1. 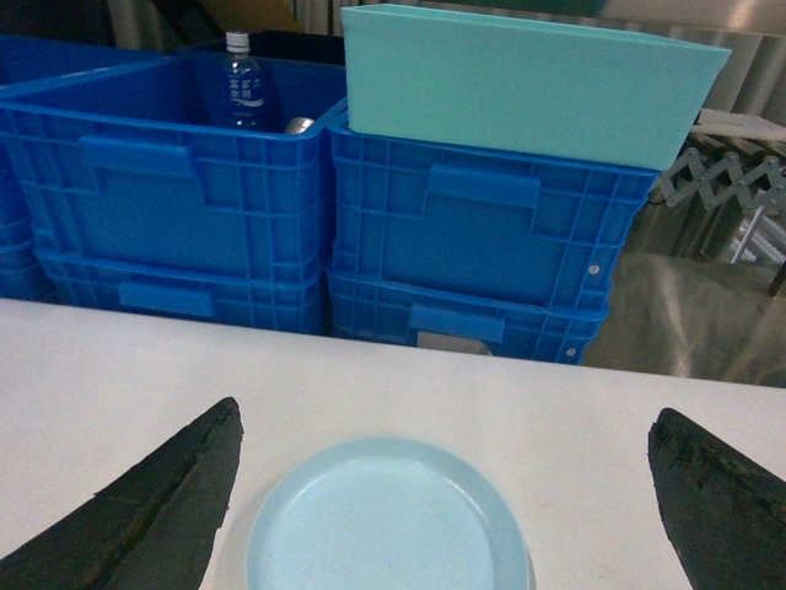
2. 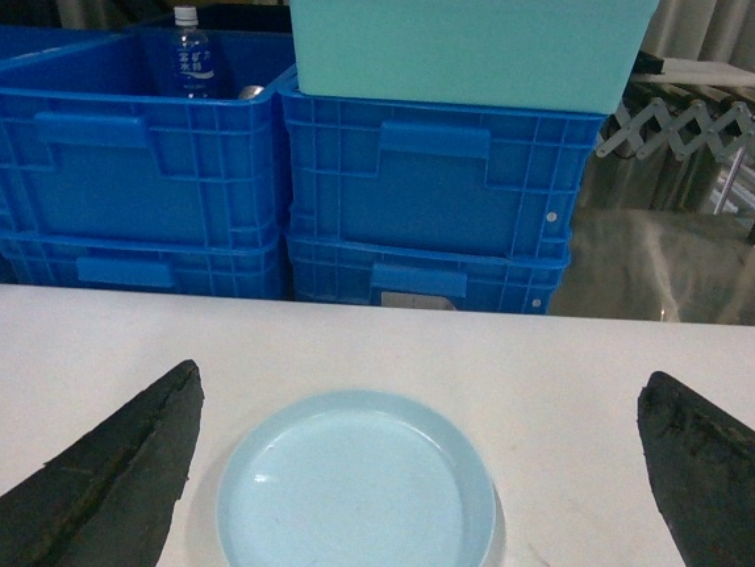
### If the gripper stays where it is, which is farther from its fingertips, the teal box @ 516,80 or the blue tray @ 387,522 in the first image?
teal box

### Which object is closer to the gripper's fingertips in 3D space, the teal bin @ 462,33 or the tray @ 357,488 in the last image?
tray

